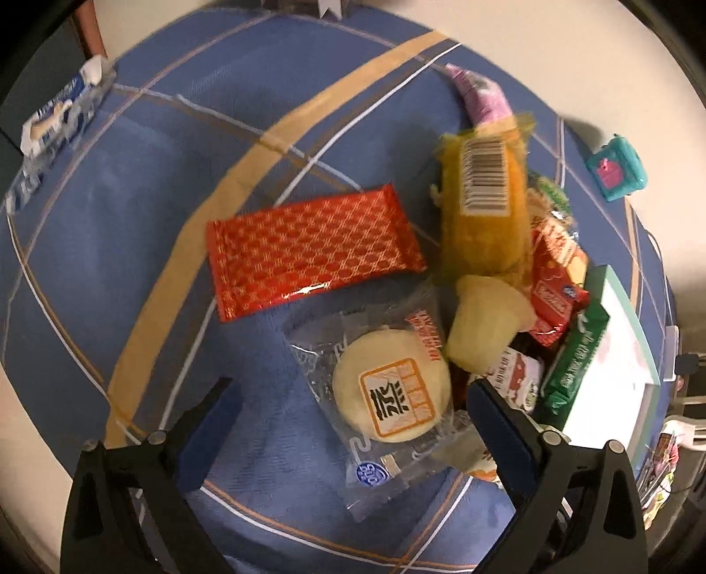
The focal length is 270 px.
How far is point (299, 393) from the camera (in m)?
0.141
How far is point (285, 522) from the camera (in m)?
0.125
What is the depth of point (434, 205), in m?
0.174
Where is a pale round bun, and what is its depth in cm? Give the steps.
Location: (371, 363)
Edges: (352, 427), (426, 348)
Size in the image = √((426 − 352)² + (427 − 348)²) = 108 px
Actual size ≈ 4.6 cm
Distance = focal length × actual size ÷ size in the image = 270 × 4.6 ÷ 108 = 11.5 cm
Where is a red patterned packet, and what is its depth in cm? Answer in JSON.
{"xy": [268, 258], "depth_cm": 14.2}
